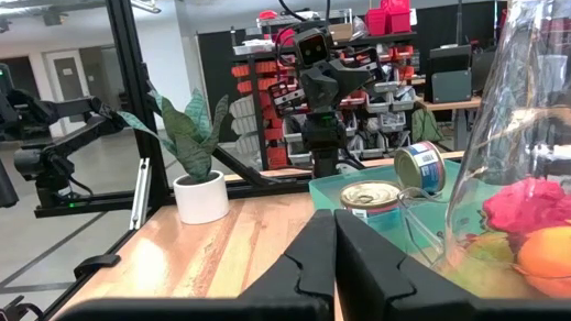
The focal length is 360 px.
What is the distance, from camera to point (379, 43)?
7.435 feet

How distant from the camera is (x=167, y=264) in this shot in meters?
0.518

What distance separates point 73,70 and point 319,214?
5531 mm

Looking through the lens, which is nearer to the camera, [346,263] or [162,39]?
[346,263]

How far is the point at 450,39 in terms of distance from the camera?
408.3 centimetres

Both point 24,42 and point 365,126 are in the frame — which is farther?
point 24,42

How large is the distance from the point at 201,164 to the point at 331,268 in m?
0.598

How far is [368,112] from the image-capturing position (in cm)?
240.1

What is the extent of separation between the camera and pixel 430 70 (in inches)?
88.37

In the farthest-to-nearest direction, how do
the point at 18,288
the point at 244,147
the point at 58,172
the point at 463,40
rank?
the point at 463,40
the point at 244,147
the point at 18,288
the point at 58,172

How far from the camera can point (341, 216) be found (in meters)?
0.097

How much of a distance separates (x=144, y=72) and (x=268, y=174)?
0.348m

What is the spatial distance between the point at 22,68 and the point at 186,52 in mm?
2115

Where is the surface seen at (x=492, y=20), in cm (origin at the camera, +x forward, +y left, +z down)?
(402.5, -240.5, -163.0)

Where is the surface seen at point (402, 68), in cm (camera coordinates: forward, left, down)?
(231.6, -77.0, -60.5)

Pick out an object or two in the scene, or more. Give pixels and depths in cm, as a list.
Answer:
- upright silver-topped metal tuna can [370, 197]: 46.0 cm
- tipped blue-labelled metal tuna can [420, 166]: 49.2 cm

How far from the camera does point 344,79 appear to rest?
1.793 ft

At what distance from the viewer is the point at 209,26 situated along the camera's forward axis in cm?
468.4
